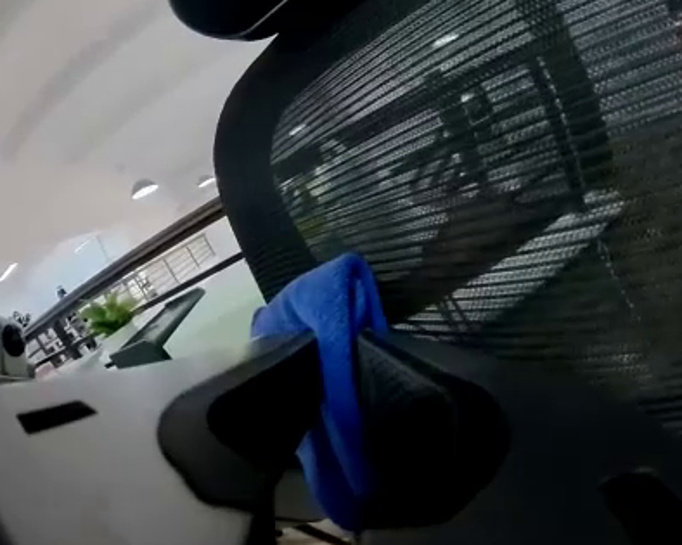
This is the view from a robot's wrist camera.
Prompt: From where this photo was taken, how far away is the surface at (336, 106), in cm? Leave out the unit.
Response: 10.7

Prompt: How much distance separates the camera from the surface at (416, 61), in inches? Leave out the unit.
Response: 3.1

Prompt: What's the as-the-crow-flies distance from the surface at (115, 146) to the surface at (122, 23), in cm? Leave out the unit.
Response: 268.1

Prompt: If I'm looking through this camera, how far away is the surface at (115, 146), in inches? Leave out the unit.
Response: 140.4

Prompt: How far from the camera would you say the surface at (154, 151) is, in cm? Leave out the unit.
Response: 442.7

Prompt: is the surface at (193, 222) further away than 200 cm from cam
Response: no

